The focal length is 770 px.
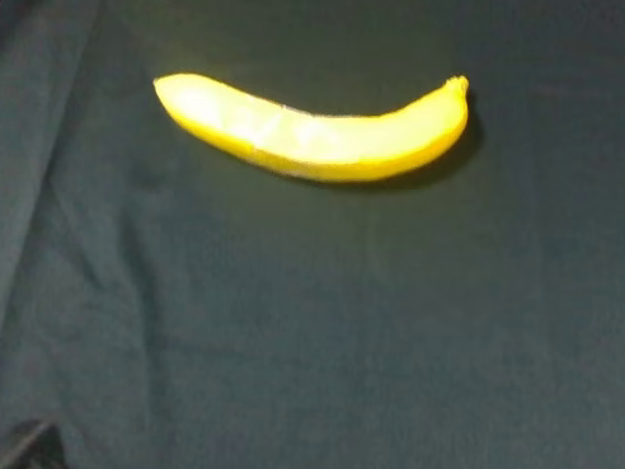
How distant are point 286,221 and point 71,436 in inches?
6.53

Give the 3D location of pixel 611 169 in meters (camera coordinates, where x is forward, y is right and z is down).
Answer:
(0.458, 0.177, -0.038)

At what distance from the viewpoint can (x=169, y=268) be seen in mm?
449

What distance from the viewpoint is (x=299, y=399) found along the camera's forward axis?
1.361 feet

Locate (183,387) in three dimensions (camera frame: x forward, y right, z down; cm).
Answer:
(42.1, -7.0, 8.3)

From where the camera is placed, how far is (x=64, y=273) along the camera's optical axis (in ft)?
1.477

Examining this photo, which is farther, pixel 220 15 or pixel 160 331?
pixel 220 15

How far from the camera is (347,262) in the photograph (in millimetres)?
444

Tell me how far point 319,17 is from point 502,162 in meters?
0.156

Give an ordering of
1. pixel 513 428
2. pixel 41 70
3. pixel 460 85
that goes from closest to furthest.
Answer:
pixel 513 428 → pixel 460 85 → pixel 41 70

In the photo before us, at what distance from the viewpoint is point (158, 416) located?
1.364 feet

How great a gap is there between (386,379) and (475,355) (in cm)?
5.0

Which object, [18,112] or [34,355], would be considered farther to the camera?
[18,112]

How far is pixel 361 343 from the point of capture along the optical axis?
0.425 metres

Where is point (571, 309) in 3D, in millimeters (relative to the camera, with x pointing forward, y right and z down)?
(426, 143, 41)

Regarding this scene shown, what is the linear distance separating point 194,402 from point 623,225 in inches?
10.28

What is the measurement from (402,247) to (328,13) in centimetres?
17.3

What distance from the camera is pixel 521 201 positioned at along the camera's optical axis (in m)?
0.453

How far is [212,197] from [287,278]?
70 millimetres

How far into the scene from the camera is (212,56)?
50.5cm

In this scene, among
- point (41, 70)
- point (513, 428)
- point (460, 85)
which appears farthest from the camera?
point (41, 70)

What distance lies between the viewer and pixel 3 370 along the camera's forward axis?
430 mm

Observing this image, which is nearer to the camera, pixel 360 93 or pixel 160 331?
pixel 160 331
